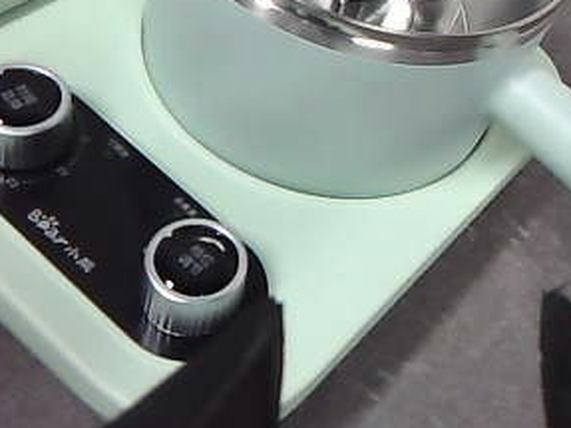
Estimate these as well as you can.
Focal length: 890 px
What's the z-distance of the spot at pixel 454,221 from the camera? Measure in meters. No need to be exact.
The depth is 0.35 meters.

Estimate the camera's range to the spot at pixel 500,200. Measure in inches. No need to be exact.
It's roughly 17 inches from the lens.

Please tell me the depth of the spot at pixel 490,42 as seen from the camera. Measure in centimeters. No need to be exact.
The camera is 29 centimeters from the spot at pixel 490,42.

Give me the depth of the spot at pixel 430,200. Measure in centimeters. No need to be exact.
About 35 centimeters from the camera.

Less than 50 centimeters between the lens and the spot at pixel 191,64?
Yep

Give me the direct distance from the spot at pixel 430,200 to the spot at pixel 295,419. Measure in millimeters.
Around 98 millimeters, point to point.

